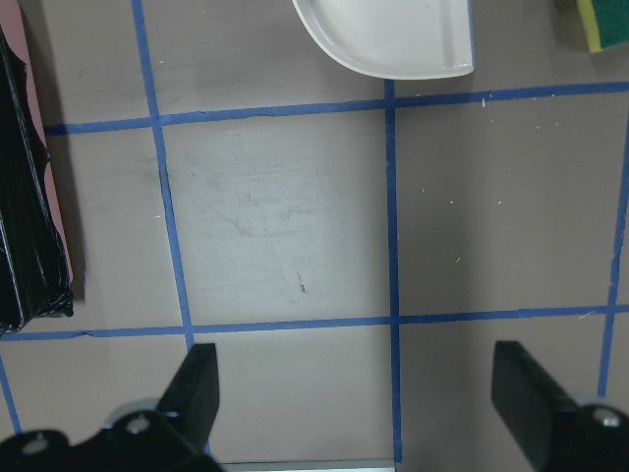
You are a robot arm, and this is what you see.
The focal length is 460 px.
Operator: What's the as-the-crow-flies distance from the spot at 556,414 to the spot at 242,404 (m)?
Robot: 0.503
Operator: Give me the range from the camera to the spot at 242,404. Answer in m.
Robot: 0.558
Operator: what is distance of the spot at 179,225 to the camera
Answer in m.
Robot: 0.499
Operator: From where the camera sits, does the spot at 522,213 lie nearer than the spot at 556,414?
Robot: no
